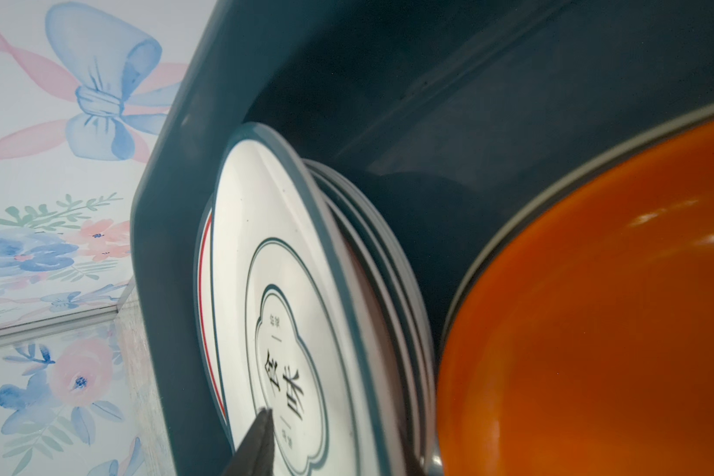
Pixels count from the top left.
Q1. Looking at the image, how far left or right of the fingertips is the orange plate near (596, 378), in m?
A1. Estimate: 0.072 metres right.

